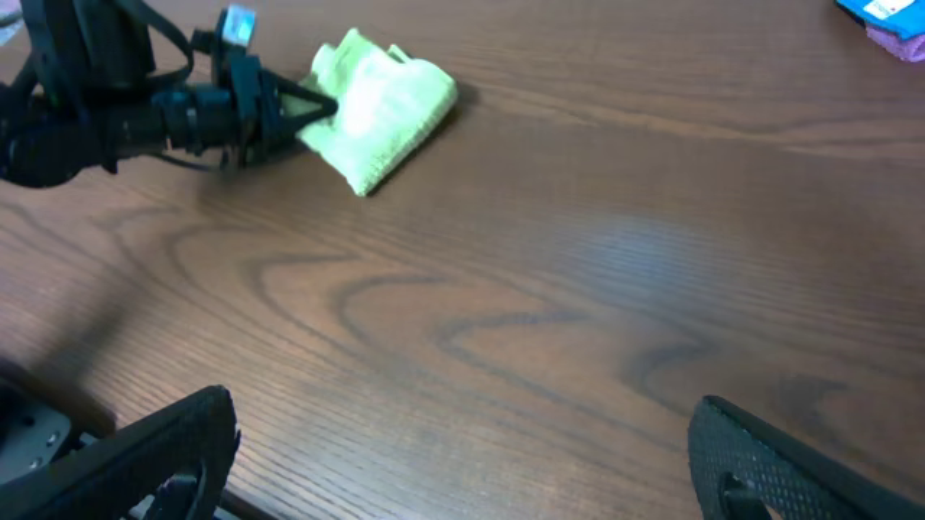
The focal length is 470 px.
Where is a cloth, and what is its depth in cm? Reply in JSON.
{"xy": [393, 91], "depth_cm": 44.3}
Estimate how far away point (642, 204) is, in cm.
37.5
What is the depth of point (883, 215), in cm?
33.1
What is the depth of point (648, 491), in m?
0.283
